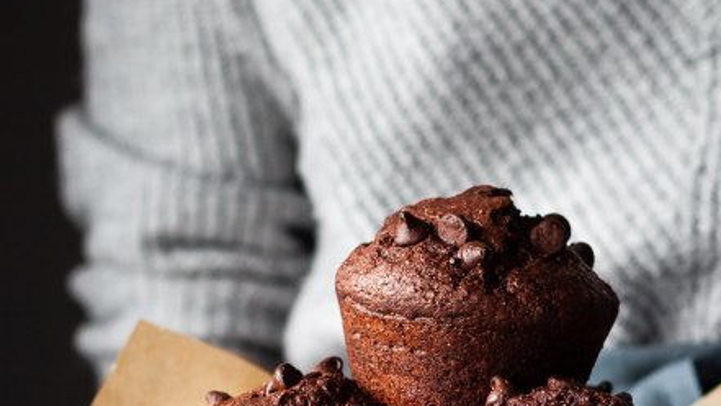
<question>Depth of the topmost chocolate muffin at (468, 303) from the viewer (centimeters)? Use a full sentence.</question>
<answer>The topmost chocolate muffin at (468, 303) sits 53.6 centimeters from the camera.</answer>
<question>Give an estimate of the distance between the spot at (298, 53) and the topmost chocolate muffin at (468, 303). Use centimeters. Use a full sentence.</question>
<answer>The Euclidean distance from the spot at (298, 53) to the topmost chocolate muffin at (468, 303) measures 23.9 centimeters.</answer>
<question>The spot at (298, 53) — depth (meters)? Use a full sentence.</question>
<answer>The spot at (298, 53) appears at a camera distance of 0.737 meters.</answer>
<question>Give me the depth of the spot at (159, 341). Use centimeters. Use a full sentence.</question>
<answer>From where the picture was taken, the spot at (159, 341) is about 64.3 centimeters away.</answer>
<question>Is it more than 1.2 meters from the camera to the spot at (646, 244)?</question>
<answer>no</answer>
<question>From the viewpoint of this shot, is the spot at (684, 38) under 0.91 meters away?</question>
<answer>yes</answer>
